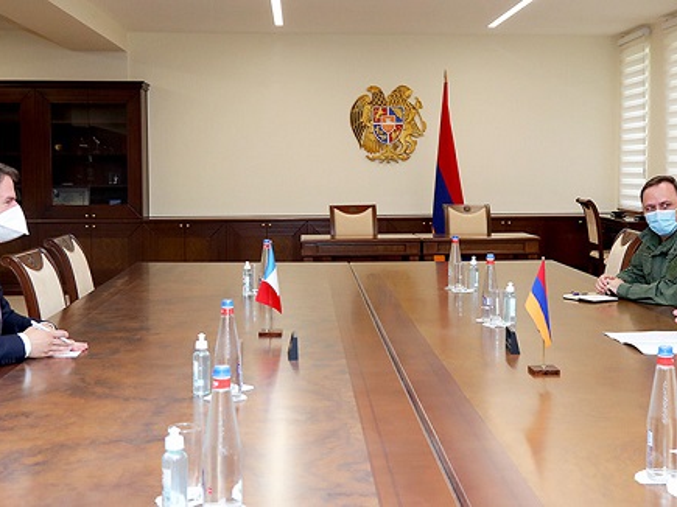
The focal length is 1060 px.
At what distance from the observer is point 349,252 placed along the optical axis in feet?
24.2

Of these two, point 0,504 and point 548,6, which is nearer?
point 0,504

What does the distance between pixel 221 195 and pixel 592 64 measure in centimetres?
389

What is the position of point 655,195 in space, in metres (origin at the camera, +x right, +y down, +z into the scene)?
(1.32, -0.24, 4.38)

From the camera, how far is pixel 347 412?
2.32m

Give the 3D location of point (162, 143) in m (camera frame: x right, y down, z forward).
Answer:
(-1.71, -1.07, 10.40)

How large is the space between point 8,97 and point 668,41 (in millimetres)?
5944

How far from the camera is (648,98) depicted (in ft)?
31.9

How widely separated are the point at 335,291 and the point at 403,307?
56 cm

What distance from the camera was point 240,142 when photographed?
10.4 m

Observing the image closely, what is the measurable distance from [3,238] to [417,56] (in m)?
7.59

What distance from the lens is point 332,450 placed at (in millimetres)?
2013

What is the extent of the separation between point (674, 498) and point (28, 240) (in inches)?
354

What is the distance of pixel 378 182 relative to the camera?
34.4ft

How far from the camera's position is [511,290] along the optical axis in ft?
11.0

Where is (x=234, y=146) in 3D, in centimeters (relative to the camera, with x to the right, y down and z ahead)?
(-102, -104, 1043)

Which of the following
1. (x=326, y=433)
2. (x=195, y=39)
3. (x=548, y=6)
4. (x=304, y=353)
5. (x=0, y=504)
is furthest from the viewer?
(x=195, y=39)

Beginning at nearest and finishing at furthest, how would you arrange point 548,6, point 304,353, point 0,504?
point 0,504
point 304,353
point 548,6

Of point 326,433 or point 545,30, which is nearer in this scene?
point 326,433

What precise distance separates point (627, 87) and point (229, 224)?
406 centimetres

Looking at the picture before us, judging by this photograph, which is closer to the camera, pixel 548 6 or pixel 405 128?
pixel 548 6

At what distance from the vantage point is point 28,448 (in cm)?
203

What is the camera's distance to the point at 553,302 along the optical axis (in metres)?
4.11
